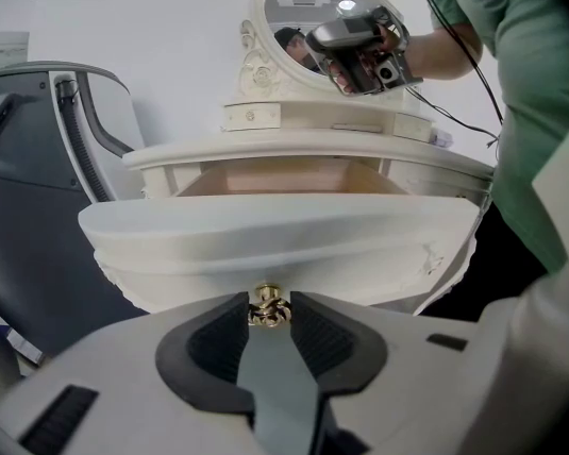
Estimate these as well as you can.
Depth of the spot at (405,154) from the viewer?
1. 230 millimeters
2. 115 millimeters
1.
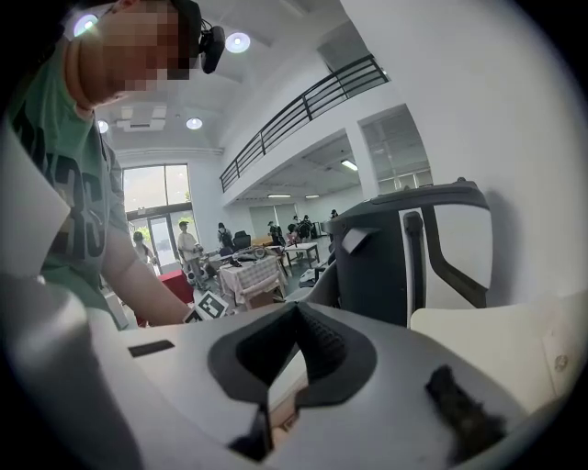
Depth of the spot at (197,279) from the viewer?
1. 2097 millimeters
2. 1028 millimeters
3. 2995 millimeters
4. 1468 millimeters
3.
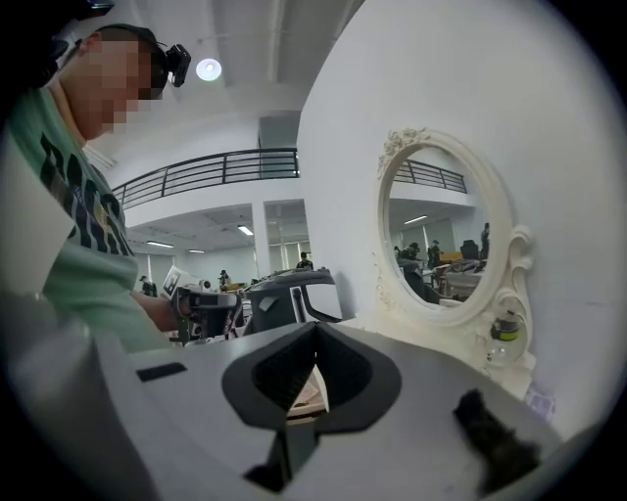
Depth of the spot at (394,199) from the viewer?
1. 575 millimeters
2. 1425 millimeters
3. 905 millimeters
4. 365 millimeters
1.
